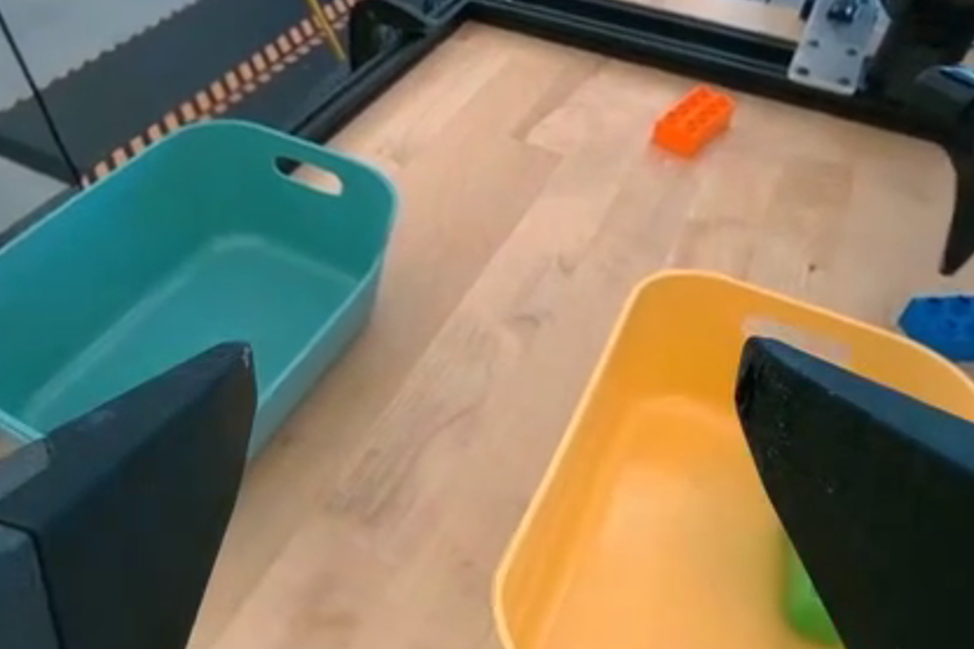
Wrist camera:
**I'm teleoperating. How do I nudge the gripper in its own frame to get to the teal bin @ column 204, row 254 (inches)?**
In gripper coordinates, the offset from the fingertips to the teal bin @ column 204, row 254 is 5.7 in left, 4.1 in down and 13.0 in forward.

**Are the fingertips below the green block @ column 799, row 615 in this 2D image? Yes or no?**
No.

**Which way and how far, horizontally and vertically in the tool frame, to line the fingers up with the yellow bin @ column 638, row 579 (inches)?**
To line the gripper up with the yellow bin @ column 638, row 579 in its own frame, it should move 3.1 in right and 7.3 in down.

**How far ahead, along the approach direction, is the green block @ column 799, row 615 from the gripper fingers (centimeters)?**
The approach depth from the fingertips to the green block @ column 799, row 615 is about 13.2 cm.

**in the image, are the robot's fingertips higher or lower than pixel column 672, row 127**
In the image, the robot's fingertips appear lower than pixel column 672, row 127.

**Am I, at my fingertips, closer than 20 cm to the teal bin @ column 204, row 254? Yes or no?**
no

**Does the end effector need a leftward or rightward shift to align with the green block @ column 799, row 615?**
In the photo, the green block @ column 799, row 615 is found to the right of the gripper.

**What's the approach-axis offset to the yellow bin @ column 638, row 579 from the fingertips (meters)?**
Measured along the approach axis, the fingertips are short of the yellow bin @ column 638, row 579 by 0.156 m.

